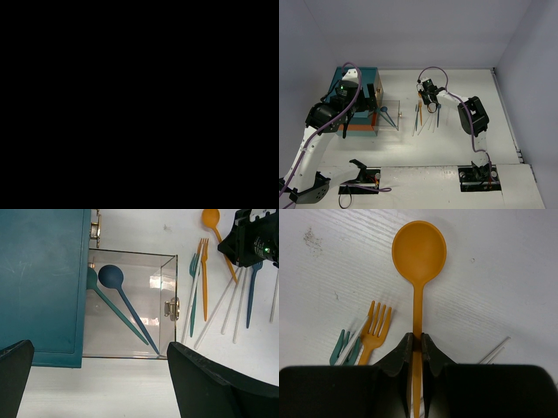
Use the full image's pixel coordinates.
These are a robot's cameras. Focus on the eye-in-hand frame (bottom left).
Query: my fingertips and the teal spoon located at (111,307): how far apart (centimeters)? Answer in JSON.
Result: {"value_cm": 25.0}
Query: my fingertips and the blue spoon located at (114,277): how far apart (centimeters)? Answer in JSON.
Result: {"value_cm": 25.0}
Query: my fingertips and the teal chest located at (4,261): how far apart (centimeters)? Answer in JSON.
Result: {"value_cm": 15.9}
Query: my fingertips and the open drawer located at (173,277): how far apart (centimeters)? Answer in JSON.
Result: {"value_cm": 39.2}
